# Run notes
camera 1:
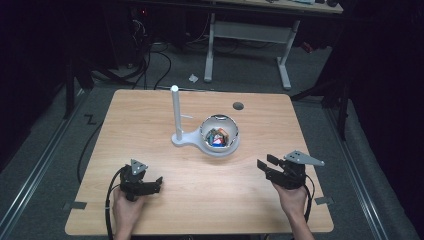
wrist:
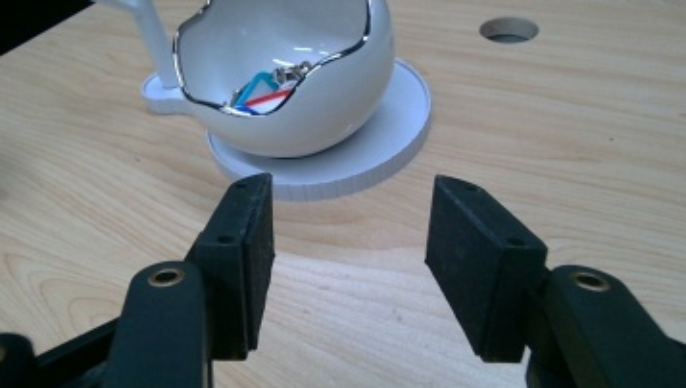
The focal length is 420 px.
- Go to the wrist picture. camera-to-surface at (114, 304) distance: 230 mm
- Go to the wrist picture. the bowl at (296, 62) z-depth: 317 mm
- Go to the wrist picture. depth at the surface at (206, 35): 278 mm
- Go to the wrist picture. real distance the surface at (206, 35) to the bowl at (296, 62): 70 mm
